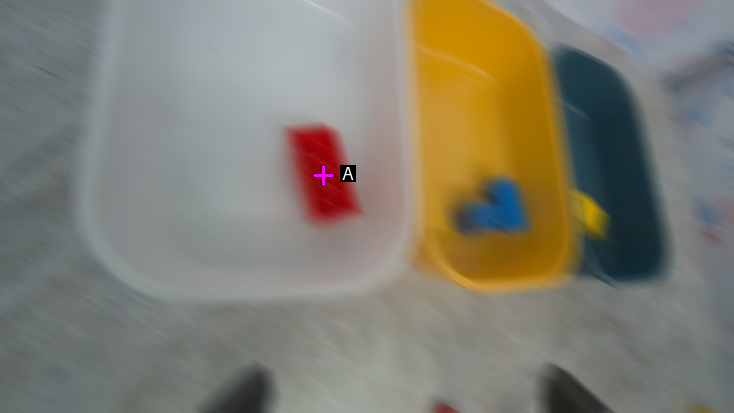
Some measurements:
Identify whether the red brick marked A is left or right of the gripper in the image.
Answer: left
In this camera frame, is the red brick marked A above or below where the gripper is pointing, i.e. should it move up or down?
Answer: up
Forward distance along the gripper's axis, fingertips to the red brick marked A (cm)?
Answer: 14.5
